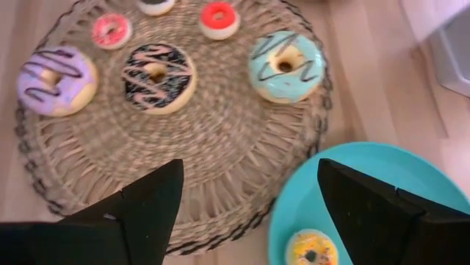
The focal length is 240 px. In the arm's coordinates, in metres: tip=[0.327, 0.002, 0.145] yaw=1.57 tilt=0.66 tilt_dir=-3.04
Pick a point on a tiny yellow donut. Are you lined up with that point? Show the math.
Tiny yellow donut: at (311, 250)
Going straight down, the gripper lands at: (255, 190)
Offset right in the picture ≈ 0.049 m
Offset up in the picture ≈ -0.055 m
Picture right, in the arm's axes = (cos(yaw), sin(yaw)) = (cos(1.57), sin(1.57)) = (0.001, 1.000)
Picture up, in the arm's axes = (-sin(yaw), cos(yaw)) = (-1.000, 0.001)
Move = offset right × picture right + offset up × picture up = 0.049 × (0.001, 1.000) + (-0.055) × (-1.000, 0.001) = (0.055, 0.049) m
New position = tip + move = (0.327, 0.002) + (0.055, 0.049) = (0.382, 0.051) m
Distance to move = √(0.055² + 0.049²) = 0.074 m
Lined up (within 0.02 m)? 0.074 ≥ 0.02, so no
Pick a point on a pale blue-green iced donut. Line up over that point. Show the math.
Pale blue-green iced donut: at (286, 65)
Going straight down, the gripper lands at: (255, 190)
Offset right in the picture ≈ 0.039 m
Offset up in the picture ≈ 0.139 m
Picture right, in the arm's axes = (cos(yaw), sin(yaw)) = (cos(1.57), sin(1.57)) = (0.001, 1.000)
Picture up, in the arm's axes = (-sin(yaw), cos(yaw)) = (-1.000, 0.001)
Move = offset right × picture right + offset up × picture up = 0.039 × (0.001, 1.000) + 0.139 × (-1.000, 0.001) = (-0.139, 0.039) m
New position = tip + move = (0.327, 0.002) + (-0.139, 0.039) = (0.188, 0.041) m
Distance to move = √((-0.139)² + 0.039²) = 0.144 m
Lined up already (within 0.02 m)? 0.144 ≥ 0.02, so no
